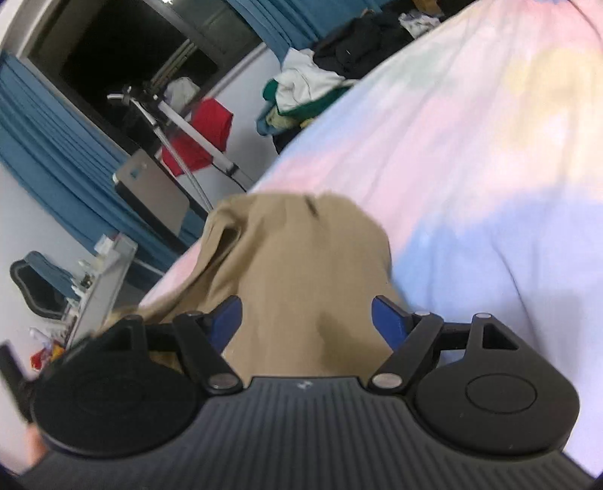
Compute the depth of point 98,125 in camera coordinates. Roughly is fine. 5 ft
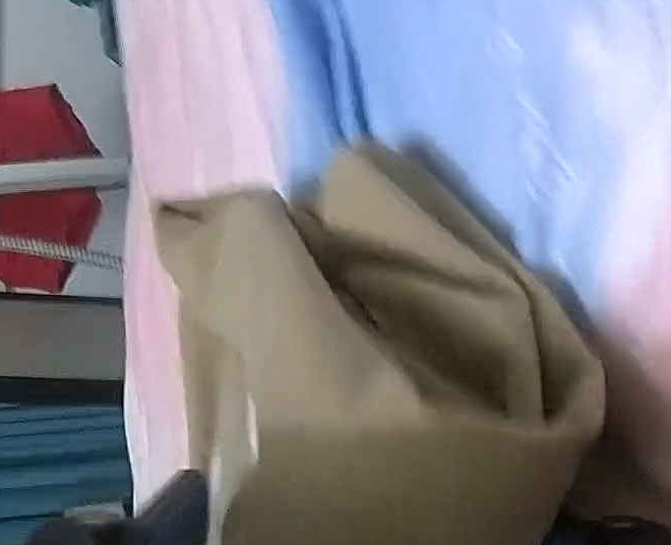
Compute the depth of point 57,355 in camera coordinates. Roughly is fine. 4 ft
